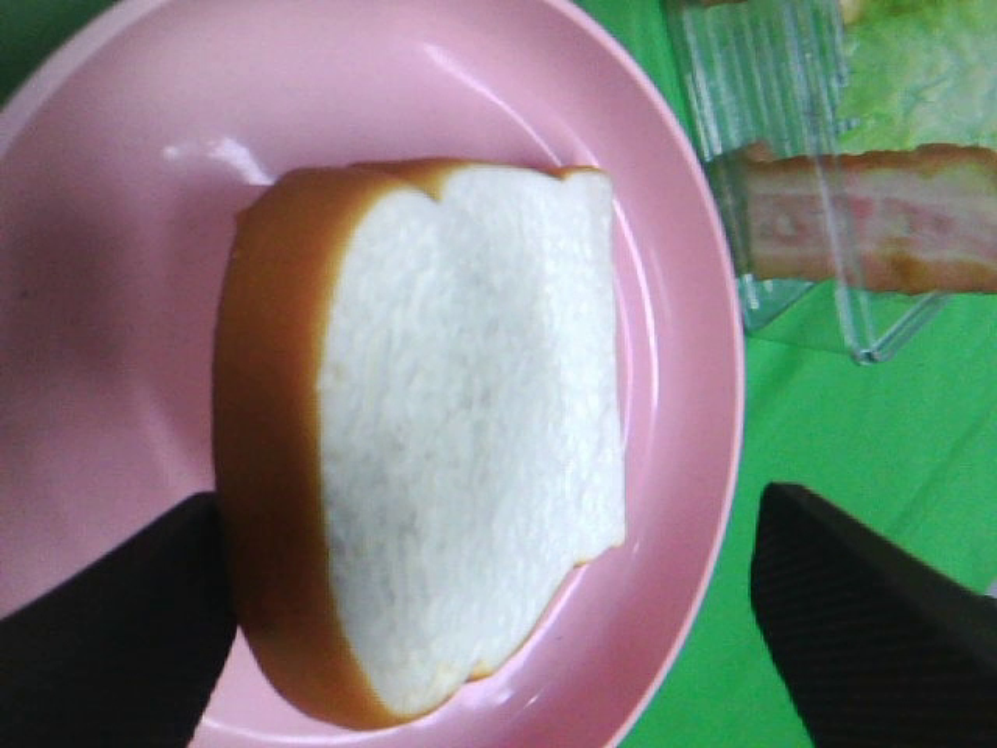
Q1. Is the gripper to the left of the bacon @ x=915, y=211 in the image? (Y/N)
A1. Y

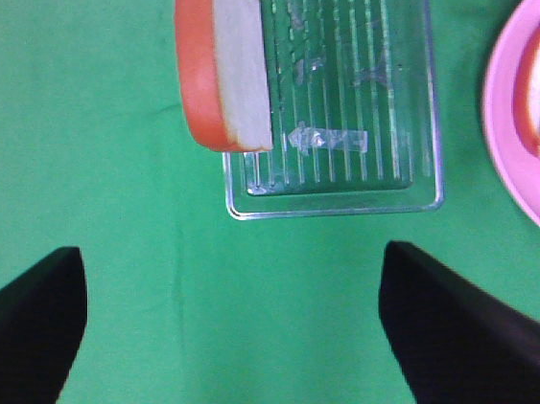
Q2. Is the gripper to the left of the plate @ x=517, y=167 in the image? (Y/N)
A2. Y

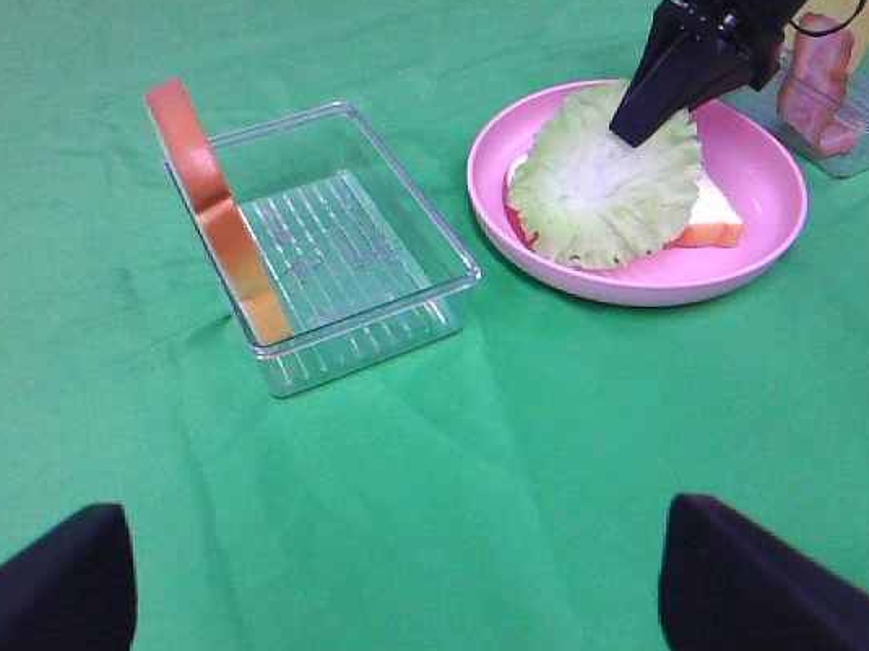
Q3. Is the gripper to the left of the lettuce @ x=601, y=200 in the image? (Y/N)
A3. Y

